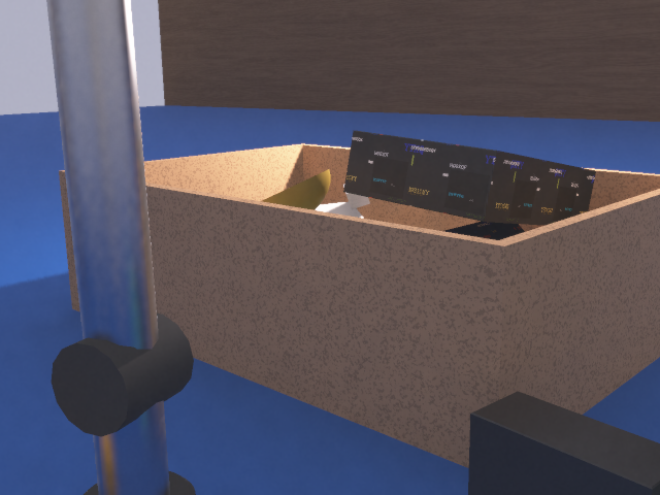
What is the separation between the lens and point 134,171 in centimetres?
40.8

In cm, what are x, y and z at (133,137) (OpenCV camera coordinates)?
(-10.4, -5.8, 40.5)

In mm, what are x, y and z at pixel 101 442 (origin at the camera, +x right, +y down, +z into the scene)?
(-130, 111, 436)

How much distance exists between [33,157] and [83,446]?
2.183 m

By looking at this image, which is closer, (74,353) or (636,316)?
(74,353)

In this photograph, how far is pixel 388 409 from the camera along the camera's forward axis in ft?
1.962

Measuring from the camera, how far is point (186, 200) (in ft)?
2.414

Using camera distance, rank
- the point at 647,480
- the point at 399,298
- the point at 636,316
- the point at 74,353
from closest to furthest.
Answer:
the point at 647,480 → the point at 74,353 → the point at 399,298 → the point at 636,316

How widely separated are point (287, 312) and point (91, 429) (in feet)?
0.851

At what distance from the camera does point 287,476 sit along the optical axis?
0.546 metres

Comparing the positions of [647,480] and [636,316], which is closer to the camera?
[647,480]

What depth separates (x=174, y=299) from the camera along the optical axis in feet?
2.560

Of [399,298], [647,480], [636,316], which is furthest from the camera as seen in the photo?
[636,316]

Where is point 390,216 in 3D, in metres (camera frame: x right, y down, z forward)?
(0.085, -0.044, 1.069)

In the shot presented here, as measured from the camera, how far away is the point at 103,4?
383mm

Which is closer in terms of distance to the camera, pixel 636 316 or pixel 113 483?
pixel 113 483

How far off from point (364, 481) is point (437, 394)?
0.270ft

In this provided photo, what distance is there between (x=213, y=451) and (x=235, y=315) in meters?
0.158

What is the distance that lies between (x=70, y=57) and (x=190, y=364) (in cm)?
18.6

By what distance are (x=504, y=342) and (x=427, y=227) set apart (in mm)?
519

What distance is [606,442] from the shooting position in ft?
1.373

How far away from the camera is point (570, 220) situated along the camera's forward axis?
1.895ft

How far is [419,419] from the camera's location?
0.577 m
